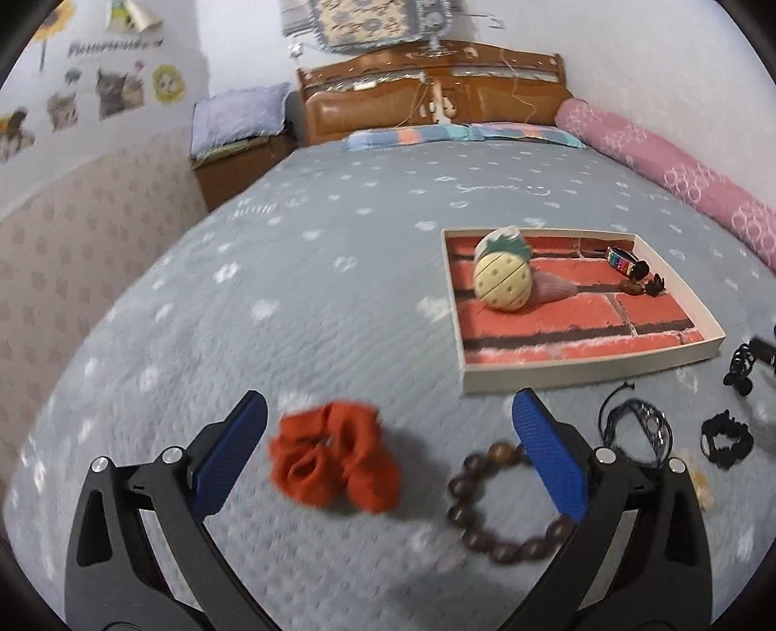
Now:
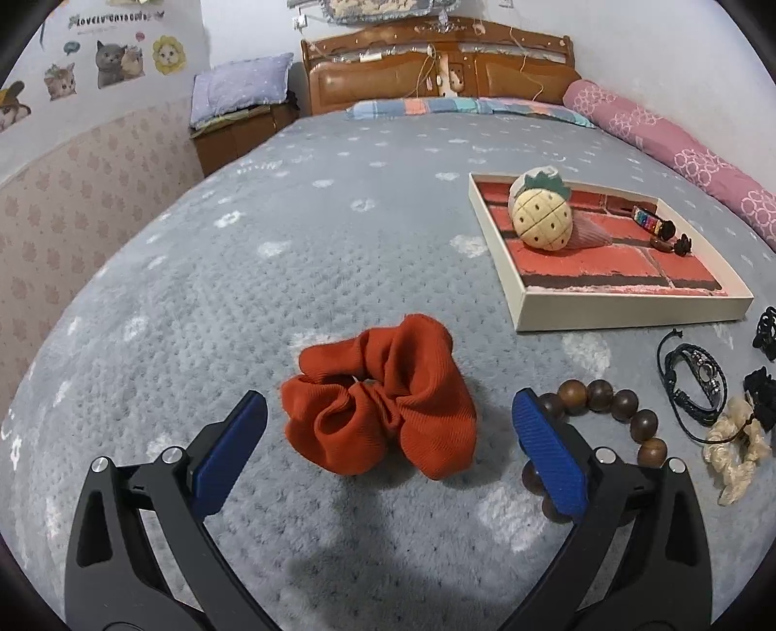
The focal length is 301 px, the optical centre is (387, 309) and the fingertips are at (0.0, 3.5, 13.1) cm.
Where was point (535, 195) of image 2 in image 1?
[494, 260]
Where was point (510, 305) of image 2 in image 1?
[459, 372]
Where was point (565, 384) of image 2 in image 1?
[494, 446]
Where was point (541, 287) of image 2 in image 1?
[492, 350]
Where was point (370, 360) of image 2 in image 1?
[330, 428]
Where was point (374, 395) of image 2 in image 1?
[331, 454]
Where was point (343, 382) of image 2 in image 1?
[309, 444]
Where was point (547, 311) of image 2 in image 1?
[487, 381]
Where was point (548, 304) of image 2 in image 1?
[487, 376]
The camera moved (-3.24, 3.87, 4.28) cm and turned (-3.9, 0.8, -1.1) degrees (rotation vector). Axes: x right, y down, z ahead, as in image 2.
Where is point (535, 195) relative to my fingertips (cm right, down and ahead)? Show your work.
In image 1: (494, 260)
Lens distortion: too large to triangulate
Depth ≈ 23.8 cm
Right of the camera ≈ 13.5 cm
Down from the camera ≈ -10.4 cm
From the fingertips = (right, down, depth) - fingertips = (13.5, -10.4, 23.8) - (0.0, 3.5, 13.1) = (13.5, -13.9, 10.7) cm
If I closed now, would that point be between the fingertips? no
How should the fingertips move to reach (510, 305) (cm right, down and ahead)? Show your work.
In image 1: (459, 372)
Lens distortion: too large to triangulate
Depth ≈ 20.0 cm
Right of the camera ≈ 8.7 cm
Down from the camera ≈ -0.3 cm
From the fingertips = (right, down, depth) - fingertips = (8.7, -0.3, 20.0) - (0.0, 3.5, 13.1) = (8.7, -3.8, 6.9) cm
If I closed now, would that point be between the fingertips? no
